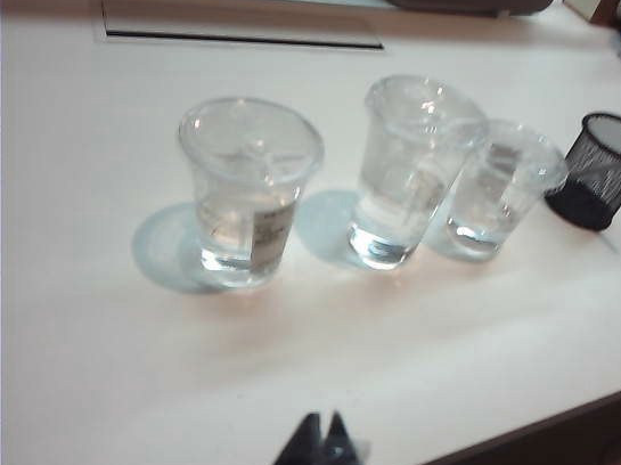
Q1. The large coffee cup seen at [403, 169] — how far ahead of the fingertips along the approach axis, in centimetres?
A1. About 29cm.

Q2. Do I correct left or right to get aligned with the large coffee cup seen at [403, 169]?
A2. Right.

